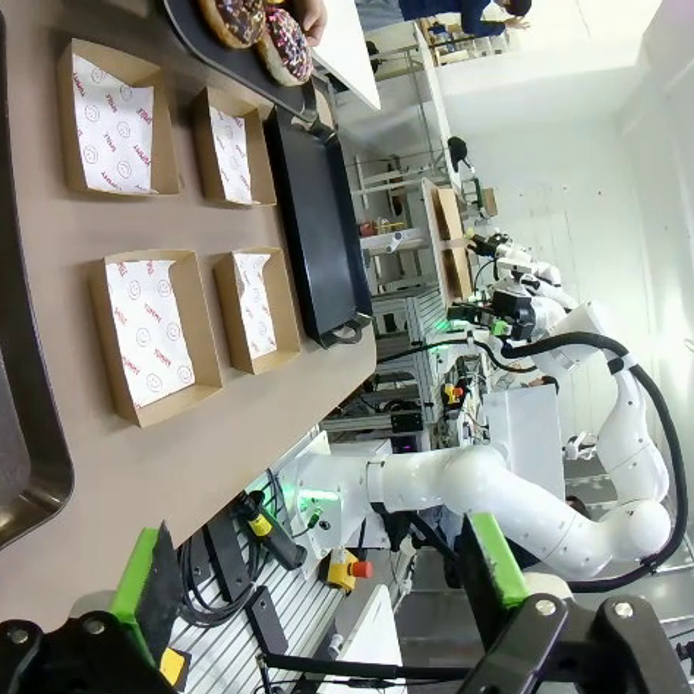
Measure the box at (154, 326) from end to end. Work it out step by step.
True size ≈ 15.5 cm
Endpoints: (139, 251), (172, 415)
Size in the image = √((172 − 139)² + (415 − 251)²) = 167 px
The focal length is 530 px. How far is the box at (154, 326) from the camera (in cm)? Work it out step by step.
Depth = focal length × true size / size in the image = 530 × 15.5 / 167 = 49.2 cm
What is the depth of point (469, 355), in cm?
279.6
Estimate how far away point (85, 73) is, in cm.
40.0
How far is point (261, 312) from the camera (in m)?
0.676
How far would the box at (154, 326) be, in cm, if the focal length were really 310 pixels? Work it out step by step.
Depth = focal length × true size / size in the image = 310 × 15.5 / 167 = 28.8 cm
